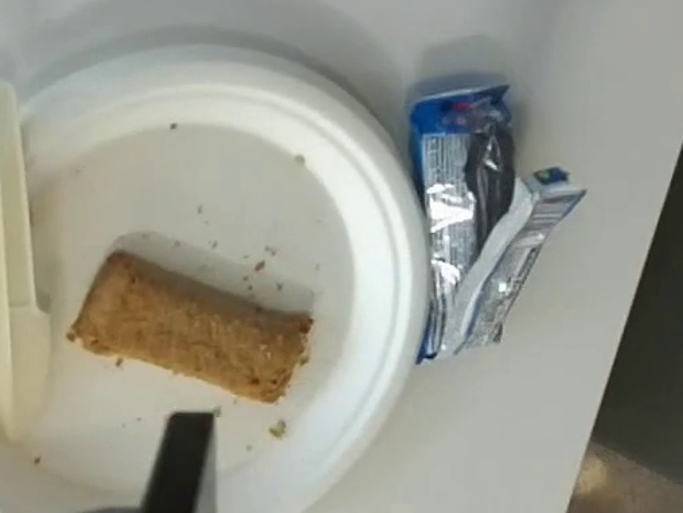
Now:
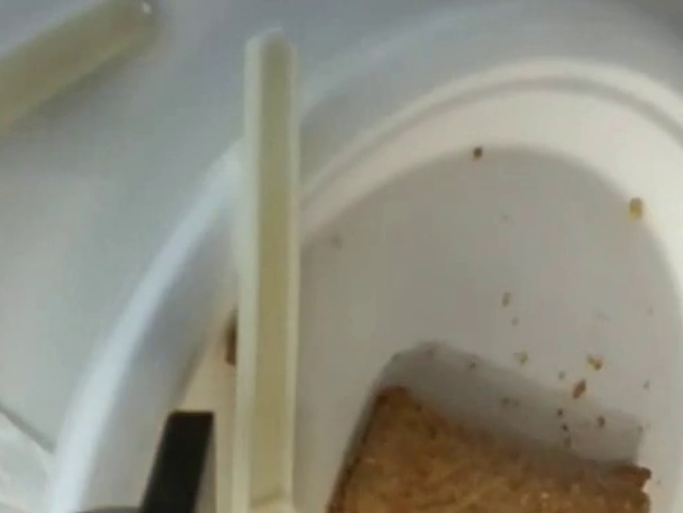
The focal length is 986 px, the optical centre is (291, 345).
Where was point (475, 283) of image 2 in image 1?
[175, 199]
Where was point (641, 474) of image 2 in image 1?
[307, 321]
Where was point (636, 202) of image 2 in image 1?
[300, 157]
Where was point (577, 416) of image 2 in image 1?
[259, 282]
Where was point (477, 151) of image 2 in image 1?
[173, 125]
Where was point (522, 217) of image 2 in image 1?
[208, 163]
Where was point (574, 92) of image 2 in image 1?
[223, 99]
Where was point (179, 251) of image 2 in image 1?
out of view
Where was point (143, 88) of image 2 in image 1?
out of view
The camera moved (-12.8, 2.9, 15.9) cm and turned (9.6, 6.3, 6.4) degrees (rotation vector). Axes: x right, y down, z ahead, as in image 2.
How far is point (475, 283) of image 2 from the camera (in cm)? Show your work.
Match in image 1: (175, 199)
Lens distortion: small
Corrected for the turn = (175, 199) rotated by (-9.6, -6.3, -6.4) degrees = (58, 384)
Parallax in x = 58 - 475 = -417 px
Pixels from centre = 58 - 291 = -233 px
Depth = (focal length × move right - pixels from centre × move ahead) / parallax = (986 × (-12.8) - (-233) × 15.9) / (-417) = (-12620.8 - (-3704.7)) / (-417) = -8916.1 / (-417) = 21.4 cm
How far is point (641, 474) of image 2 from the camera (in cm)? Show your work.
Match in image 1: (307, 321)
Lens distortion: small
Corrected for the turn = (307, 321) rotated by (-9.6, -6.3, -6.4) degrees = (204, 492)
Parallax in x = 204 - 641 = -437 px
Pixels from centre = 204 - 291 = -87 px
Depth = (focal length × move right - pixels from centre × move ahead) / parallax = (986 × (-12.8) - (-87) × 15.9) / (-437) = (-12620.8 - (-1383.3)) / (-437) = -11237.5 / (-437) = 25.7 cm
